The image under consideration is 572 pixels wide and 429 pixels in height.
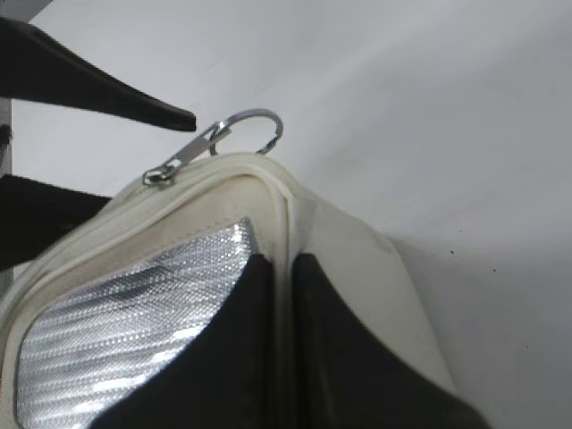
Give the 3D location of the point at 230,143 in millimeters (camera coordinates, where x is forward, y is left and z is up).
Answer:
(358, 47, 45)

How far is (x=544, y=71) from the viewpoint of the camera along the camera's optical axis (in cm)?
24.5

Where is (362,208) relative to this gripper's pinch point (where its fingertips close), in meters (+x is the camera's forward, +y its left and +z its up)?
(0.154, -0.048, 0.019)

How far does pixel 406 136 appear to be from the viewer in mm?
276

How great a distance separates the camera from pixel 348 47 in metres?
0.327

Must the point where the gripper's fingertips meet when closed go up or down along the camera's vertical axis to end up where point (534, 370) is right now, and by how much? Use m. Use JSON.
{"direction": "down", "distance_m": 0.053}

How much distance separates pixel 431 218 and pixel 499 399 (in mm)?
95

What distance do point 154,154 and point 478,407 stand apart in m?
0.320

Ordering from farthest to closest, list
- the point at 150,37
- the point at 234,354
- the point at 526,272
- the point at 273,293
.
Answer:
the point at 150,37 > the point at 526,272 > the point at 273,293 > the point at 234,354

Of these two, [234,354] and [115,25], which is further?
[115,25]

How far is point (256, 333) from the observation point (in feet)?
0.264

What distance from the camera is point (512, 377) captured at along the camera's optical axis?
206 mm

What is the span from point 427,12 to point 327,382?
11.56 inches

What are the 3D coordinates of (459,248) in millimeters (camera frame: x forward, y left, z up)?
(237, -92, -27)

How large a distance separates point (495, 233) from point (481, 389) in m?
0.077

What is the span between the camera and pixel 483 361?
21.4cm

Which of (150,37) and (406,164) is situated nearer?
(406,164)

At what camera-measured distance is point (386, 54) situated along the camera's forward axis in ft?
1.004

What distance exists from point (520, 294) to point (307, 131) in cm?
17.2

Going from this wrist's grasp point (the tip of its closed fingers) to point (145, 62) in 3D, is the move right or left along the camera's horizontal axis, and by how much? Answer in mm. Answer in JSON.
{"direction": "left", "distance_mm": 149}

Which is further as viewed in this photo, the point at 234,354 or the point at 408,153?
the point at 408,153

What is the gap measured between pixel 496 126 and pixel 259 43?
0.215 metres

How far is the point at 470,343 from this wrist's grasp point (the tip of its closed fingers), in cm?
14.3

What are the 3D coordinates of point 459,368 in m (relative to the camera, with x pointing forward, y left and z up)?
(0.218, -0.085, -0.084)

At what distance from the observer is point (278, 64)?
0.359 meters

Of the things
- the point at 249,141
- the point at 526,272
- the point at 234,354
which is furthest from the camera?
the point at 249,141

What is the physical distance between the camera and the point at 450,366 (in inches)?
8.71
